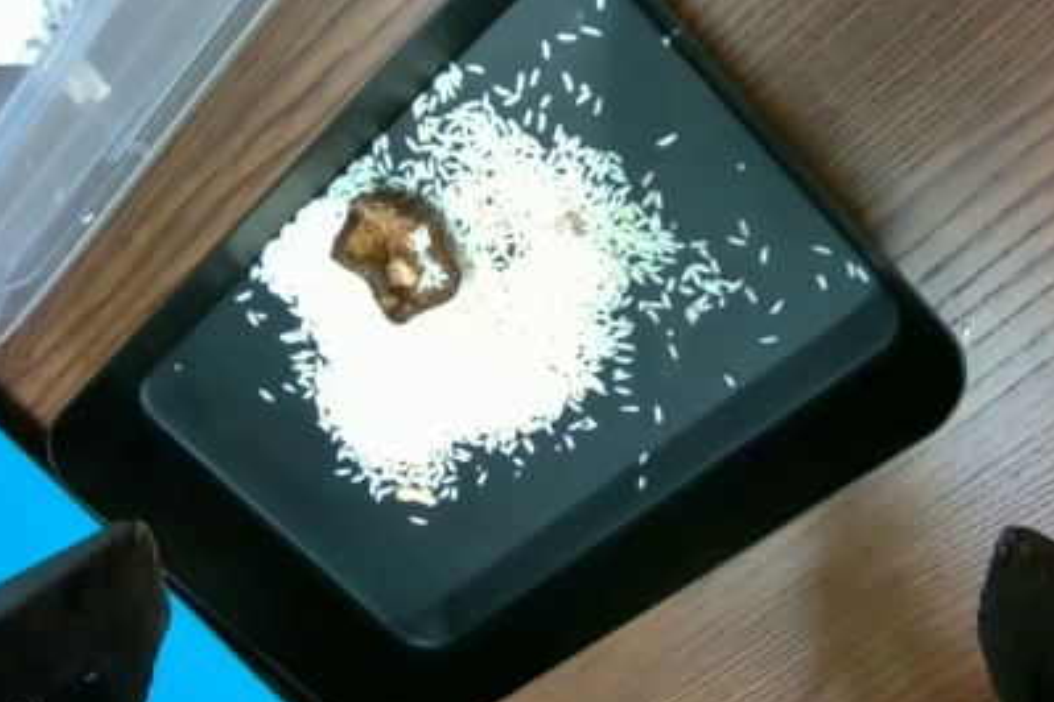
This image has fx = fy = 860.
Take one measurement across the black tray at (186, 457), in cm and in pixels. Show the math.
Real span ≈ 19.6 cm
Edge pixels: (292, 169), (697, 574)
Apparent span = √((697 − 292)² + (574 − 169)²) = 573 px
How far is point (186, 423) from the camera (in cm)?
34.0
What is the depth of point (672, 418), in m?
0.307
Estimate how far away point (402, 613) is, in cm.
36.1
